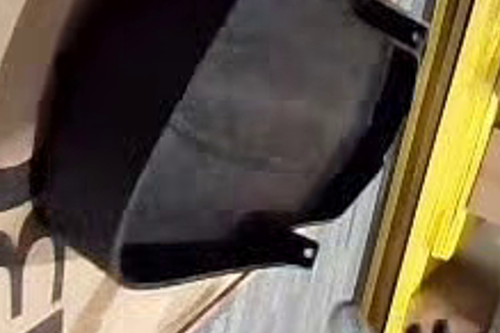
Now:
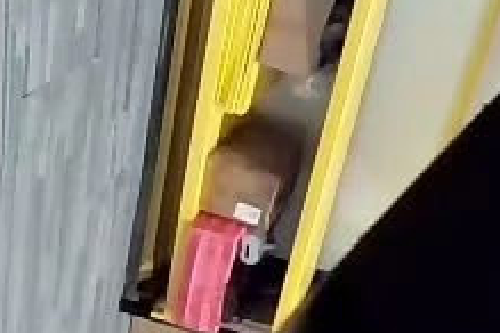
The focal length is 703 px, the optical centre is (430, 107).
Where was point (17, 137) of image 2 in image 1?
[257, 280]
